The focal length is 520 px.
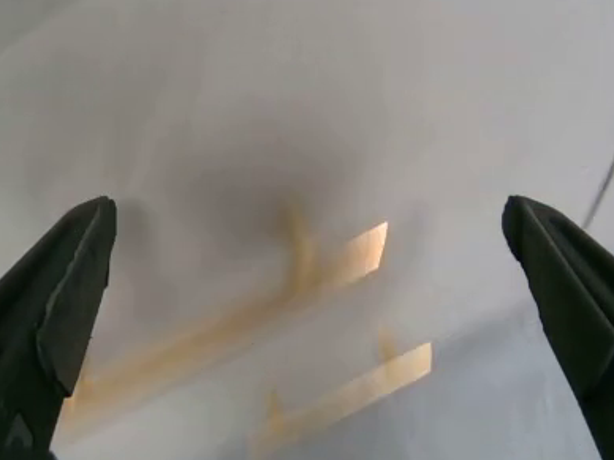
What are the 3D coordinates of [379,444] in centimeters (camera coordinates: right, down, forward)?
(7.7, 23.4, 56.6)

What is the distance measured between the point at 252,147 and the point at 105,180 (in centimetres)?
4.3

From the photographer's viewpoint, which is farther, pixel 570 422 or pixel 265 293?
pixel 570 422

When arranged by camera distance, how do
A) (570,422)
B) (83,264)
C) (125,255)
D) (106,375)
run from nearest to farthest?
(83,264)
(125,255)
(106,375)
(570,422)

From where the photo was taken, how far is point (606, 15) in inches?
7.05

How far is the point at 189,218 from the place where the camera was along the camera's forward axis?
165 mm

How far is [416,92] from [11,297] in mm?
130

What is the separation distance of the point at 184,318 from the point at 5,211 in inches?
4.07

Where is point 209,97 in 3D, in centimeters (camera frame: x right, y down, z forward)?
(-2.5, -3.4, 12.9)

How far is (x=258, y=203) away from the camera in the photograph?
174 millimetres

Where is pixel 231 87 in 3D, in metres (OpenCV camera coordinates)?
(-0.019, -0.036, 0.129)

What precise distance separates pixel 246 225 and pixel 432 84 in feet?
0.26

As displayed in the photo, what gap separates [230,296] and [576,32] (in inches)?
6.43

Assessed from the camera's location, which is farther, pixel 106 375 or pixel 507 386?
pixel 507 386

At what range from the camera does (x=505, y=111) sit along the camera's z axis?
199 millimetres

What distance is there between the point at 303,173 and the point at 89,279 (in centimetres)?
8.3

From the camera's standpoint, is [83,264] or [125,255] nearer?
[83,264]

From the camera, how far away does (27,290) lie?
91 mm

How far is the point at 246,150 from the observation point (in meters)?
0.15

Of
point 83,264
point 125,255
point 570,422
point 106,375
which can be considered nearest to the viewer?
point 83,264

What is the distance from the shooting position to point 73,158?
0.406 ft

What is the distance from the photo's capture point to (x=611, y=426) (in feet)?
0.31

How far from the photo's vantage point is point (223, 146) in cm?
14.5
